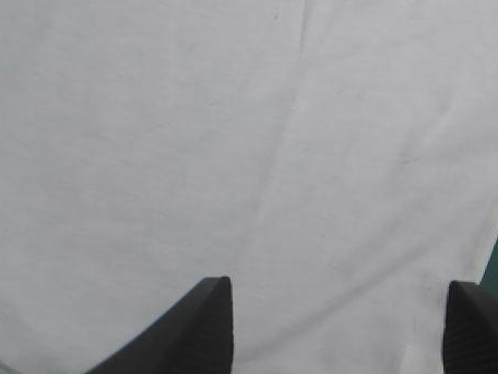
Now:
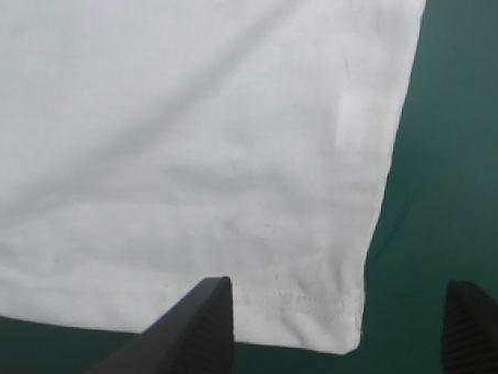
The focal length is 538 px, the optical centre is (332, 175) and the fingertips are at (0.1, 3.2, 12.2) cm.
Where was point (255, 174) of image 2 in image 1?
out of view
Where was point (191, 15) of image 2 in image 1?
[315, 273]
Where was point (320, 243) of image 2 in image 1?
out of view
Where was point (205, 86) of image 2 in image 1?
[313, 322]
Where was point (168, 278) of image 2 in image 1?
out of view
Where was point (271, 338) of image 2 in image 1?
out of view
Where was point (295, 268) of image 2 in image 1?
out of view
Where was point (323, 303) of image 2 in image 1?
out of view
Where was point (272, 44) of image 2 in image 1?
[365, 300]
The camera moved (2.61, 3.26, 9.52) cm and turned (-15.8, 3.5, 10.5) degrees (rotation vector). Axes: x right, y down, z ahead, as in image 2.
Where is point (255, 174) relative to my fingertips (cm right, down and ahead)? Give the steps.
In image 1: out of view, so can't triangulate
Estimated depth ≈ 20.9 cm
Right of the camera = (x - centre x) * depth / focal length = (255 - 332) * 20.9 / 538 = -3.0 cm
Down from the camera = (y - centre y) * depth / focal length = (174 - 175) * 20.9 / 538 = 0.0 cm
Offset = (right, down, depth) - fingertips = (-3.0, 0.0, 20.9) - (0.1, 3.2, 12.2) = (-3.1, -3.2, 8.7) cm
Would the fingertips close on that exact spot? no
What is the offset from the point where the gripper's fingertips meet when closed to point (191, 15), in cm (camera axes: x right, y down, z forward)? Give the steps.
In image 1: (315, 273)
Lens distortion: small
Without the rotation = (315, 273) rotated by (15.8, -3.5, -10.5) degrees = (287, 129)
Parallax in y = 129 - 15 = 114 px
Pixels from centre = 129 - 175 = -46 px
Depth = (focal length * move down - pixels from centre * move ahead) / parallax = (538 * 3.26 - (-46) * 9.52) / 114 = (1753.88 - (-437.92)) / 114 = 2191.8 / 114 = 19.2 cm
Right of the camera = (x - centre x) * depth / focal length = (191 - 332) * 19.2 / 538 = -5.0 cm
Down from the camera = (y - centre y) * depth / focal length = (15 - 175) * 19.2 / 538 = -5.7 cm
Offset = (right, down, depth) - fingertips = (-5.0, -5.7, 19.2) - (0.1, 3.2, 12.2) = (-5.1, -8.9, 7.0) cm
Would the fingertips close on that exact spot? no
